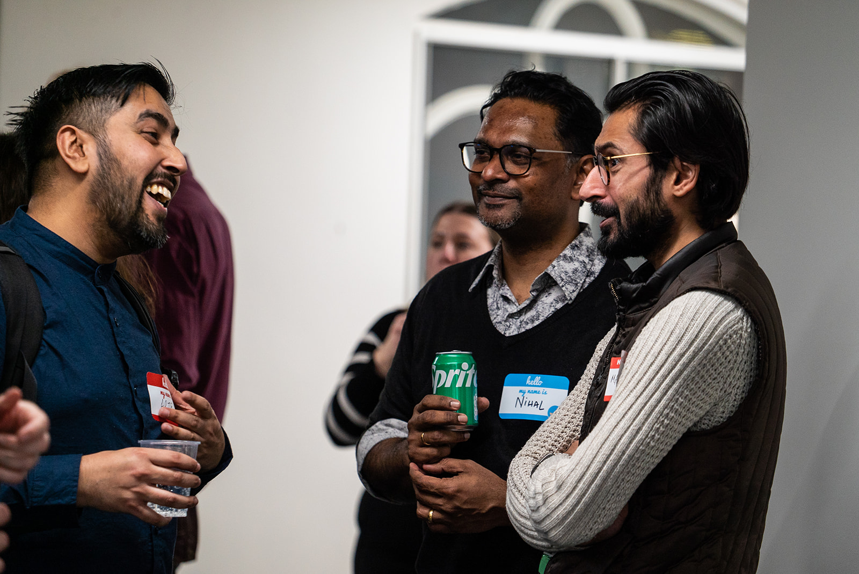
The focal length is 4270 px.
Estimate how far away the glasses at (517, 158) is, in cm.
639.0
